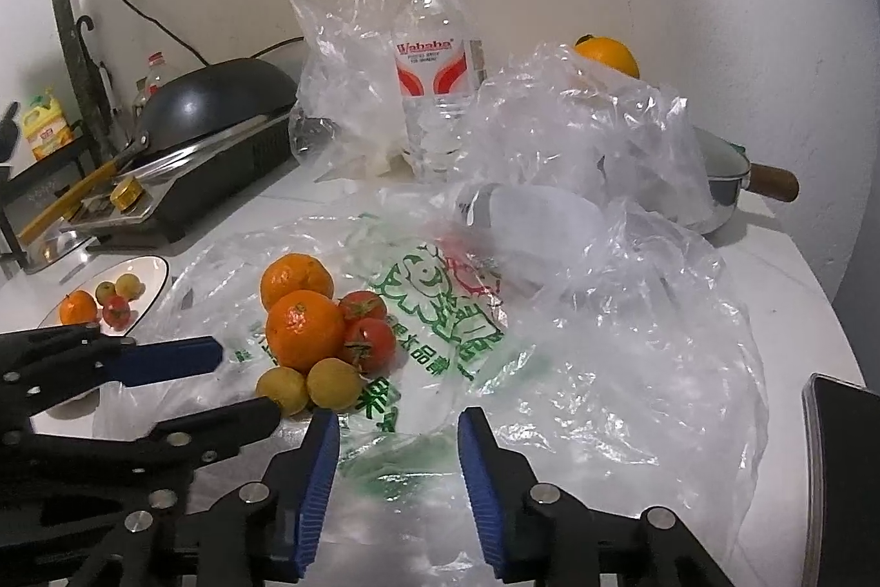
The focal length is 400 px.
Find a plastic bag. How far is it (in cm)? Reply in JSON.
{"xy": [562, 120], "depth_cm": 17.7}
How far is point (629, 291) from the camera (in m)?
0.164
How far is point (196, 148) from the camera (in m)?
0.427
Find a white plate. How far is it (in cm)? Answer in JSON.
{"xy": [150, 268], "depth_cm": 31.9}
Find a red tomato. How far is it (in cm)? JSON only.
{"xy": [369, 347], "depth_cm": 19.3}
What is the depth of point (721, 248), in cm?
23.7
